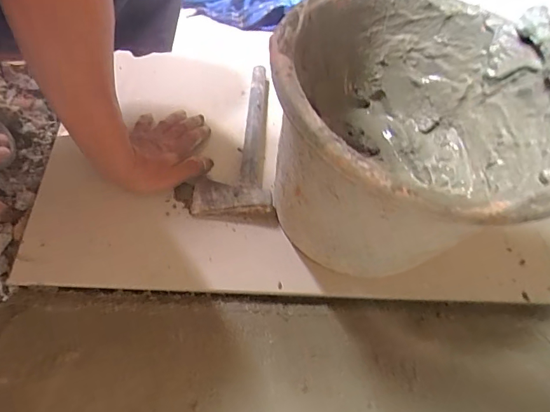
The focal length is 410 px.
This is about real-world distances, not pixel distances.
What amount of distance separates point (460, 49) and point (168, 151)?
0.336 m

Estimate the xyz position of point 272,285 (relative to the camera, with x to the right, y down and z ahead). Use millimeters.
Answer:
(-4, 86, 442)

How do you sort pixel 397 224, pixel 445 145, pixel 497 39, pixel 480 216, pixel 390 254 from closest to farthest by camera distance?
pixel 480 216, pixel 397 224, pixel 390 254, pixel 497 39, pixel 445 145

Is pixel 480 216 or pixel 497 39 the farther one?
pixel 497 39

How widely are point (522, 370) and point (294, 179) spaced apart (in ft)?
0.959

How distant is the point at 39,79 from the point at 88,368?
10.48 inches

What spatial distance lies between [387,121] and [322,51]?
4.86 inches

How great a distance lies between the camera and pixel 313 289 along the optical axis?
44.4 centimetres

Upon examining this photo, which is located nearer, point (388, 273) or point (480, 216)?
point (480, 216)

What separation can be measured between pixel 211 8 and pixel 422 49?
1.295ft

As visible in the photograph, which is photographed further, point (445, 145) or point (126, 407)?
point (445, 145)

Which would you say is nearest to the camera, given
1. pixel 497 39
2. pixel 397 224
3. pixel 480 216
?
pixel 480 216

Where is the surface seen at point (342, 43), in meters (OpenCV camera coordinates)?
(0.069, -0.174, 0.483)

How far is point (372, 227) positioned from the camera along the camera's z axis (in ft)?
1.184

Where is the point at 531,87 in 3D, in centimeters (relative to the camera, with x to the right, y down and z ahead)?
(23.2, -10.6, 43.2)

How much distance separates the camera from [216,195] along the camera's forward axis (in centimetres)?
48.7

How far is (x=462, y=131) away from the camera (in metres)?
0.498

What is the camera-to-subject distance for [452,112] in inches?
20.15

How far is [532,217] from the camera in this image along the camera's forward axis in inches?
11.63

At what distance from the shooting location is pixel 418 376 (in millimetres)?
409

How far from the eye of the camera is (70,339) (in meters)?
0.363

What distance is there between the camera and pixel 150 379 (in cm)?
35.6

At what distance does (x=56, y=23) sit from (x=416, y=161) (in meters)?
0.388
